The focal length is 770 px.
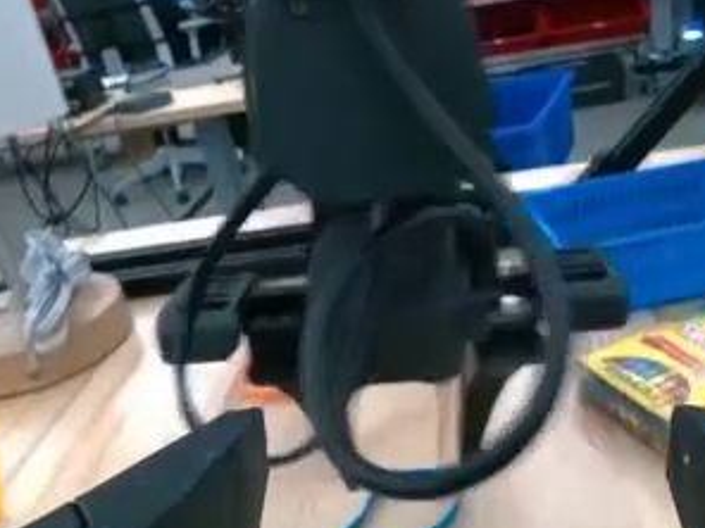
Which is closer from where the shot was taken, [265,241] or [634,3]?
[265,241]

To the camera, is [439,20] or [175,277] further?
[175,277]

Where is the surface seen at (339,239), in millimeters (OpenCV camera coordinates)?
(-3, -7, 213)

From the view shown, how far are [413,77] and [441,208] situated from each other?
3.7cm

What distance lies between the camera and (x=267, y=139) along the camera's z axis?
19.6cm

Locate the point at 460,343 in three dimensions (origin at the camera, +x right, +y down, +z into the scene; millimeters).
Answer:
(33, 24, 230)

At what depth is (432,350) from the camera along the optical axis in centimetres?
23.0

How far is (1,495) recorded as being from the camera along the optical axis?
1.423 ft

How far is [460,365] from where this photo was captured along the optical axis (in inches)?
9.25

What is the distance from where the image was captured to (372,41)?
189 millimetres

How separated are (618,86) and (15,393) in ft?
11.303

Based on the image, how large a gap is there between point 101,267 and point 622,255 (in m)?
0.468

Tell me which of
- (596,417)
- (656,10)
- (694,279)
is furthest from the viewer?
(656,10)

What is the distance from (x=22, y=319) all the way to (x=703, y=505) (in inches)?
21.42

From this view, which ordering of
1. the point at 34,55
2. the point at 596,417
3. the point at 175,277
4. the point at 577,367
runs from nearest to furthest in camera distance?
the point at 596,417 < the point at 577,367 < the point at 34,55 < the point at 175,277

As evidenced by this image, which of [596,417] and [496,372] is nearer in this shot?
[496,372]

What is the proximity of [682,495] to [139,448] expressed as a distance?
0.413 m

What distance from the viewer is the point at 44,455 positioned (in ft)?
1.573

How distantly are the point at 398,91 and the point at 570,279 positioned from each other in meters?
0.125

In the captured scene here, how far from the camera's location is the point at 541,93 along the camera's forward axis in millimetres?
1939

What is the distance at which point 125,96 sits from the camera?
6.611ft

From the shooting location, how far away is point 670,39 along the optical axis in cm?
357.1

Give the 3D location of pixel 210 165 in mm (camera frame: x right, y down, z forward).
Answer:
(-379, -265, 2141)
